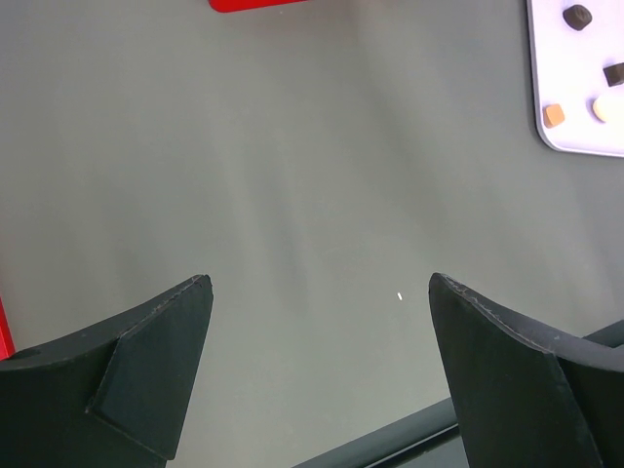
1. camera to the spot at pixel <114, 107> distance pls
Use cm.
Roughly 33.4 cm from the viewpoint.
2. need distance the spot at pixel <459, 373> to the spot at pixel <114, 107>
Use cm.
Roughly 34.9 cm in a straight line.
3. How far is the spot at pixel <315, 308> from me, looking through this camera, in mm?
The depth is 368 mm.
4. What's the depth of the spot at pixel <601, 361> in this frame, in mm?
About 65 mm.
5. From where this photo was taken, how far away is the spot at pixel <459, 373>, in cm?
11.6 cm from the camera.
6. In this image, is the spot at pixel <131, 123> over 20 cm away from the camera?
Yes
